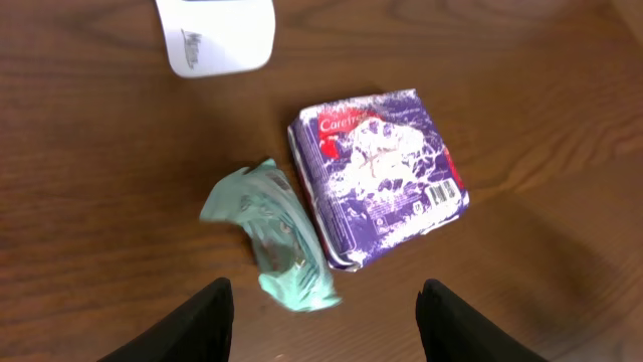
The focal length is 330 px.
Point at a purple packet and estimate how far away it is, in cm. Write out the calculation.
Location: (387, 192)
Edge pixels: (339, 100), (404, 241)
Apparent size = √((404 − 339)² + (241 − 100)²) = 155 px
True size ≈ 11.8 cm
Depth = focal length × true size / apparent size = 330 × 11.8 / 155 = 25.1 cm
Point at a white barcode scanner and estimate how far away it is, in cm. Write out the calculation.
Location: (217, 30)
Edge pixels: (165, 38), (273, 38)
Apparent size = 273 − 165 = 108 px
True size ≈ 8.6 cm
Depth = focal length × true size / apparent size = 330 × 8.6 / 108 = 26.3 cm
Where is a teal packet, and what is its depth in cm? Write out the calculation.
Location: (253, 201)
Edge pixels: (230, 175), (305, 311)
Apparent size = √((305 − 230)² + (311 − 175)²) = 155 px
True size ≈ 10.6 cm
Depth = focal length × true size / apparent size = 330 × 10.6 / 155 = 22.6 cm
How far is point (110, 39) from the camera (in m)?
0.273
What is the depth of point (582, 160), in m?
0.431
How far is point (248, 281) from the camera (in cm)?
24.4
